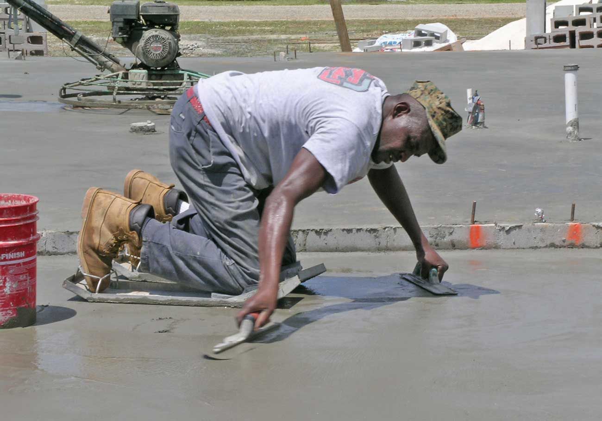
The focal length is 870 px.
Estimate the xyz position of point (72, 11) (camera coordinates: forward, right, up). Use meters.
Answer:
(37.16, -9.77, 8.54)

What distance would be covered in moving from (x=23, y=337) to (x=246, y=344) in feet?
2.89

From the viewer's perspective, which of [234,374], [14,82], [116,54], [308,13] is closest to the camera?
[234,374]

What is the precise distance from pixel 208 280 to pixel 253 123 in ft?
2.44

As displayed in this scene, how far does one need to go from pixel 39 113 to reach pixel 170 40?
1746 mm

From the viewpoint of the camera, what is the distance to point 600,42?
1892cm

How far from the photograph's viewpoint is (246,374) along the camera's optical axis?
9.80ft

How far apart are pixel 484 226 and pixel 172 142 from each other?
1.89 metres

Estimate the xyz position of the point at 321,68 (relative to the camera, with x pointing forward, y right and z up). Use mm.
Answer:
(3633, 84, 596)

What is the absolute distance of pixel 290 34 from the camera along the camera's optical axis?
2948cm

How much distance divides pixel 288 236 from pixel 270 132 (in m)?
0.54

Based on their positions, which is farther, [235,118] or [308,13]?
[308,13]

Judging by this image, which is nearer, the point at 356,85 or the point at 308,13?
the point at 356,85

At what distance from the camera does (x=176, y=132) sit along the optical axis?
382 cm

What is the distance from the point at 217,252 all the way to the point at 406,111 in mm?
1043

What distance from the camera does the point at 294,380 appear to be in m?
2.93

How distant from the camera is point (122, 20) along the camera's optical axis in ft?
34.1

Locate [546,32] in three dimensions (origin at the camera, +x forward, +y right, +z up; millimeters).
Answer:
(20609, 5835, 4229)

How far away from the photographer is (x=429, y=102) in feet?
11.3

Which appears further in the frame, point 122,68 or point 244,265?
point 122,68

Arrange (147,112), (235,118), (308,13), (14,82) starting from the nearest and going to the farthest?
(235,118) → (147,112) → (14,82) → (308,13)

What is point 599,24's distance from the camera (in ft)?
63.4

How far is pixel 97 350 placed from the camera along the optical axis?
325 cm
